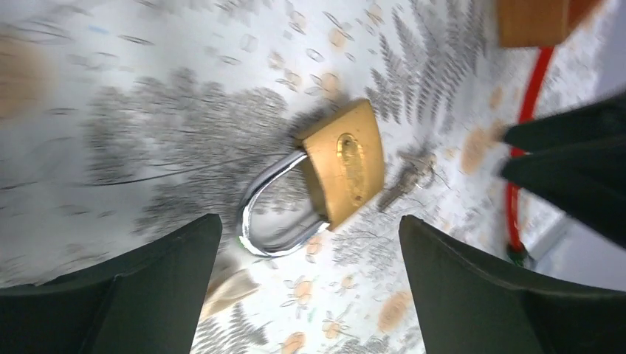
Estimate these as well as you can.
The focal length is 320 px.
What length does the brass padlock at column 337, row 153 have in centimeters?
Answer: 10.1
